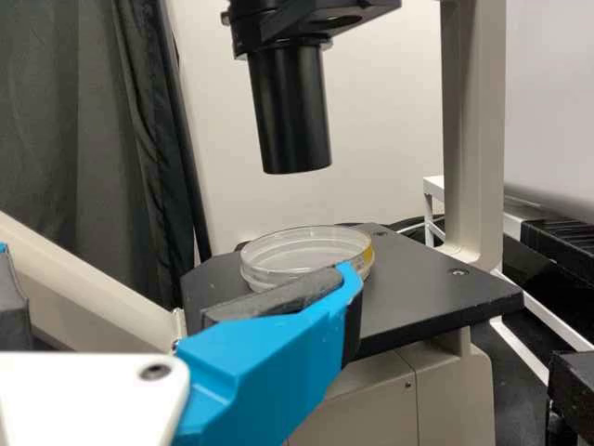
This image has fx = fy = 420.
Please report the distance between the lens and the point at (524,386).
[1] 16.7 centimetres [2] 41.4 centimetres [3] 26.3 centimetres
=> [2]
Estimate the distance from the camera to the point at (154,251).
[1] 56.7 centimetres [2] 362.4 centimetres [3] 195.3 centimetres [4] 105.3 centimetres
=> [4]
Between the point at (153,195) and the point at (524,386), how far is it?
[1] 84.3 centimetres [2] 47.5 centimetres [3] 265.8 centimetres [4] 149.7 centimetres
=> [1]
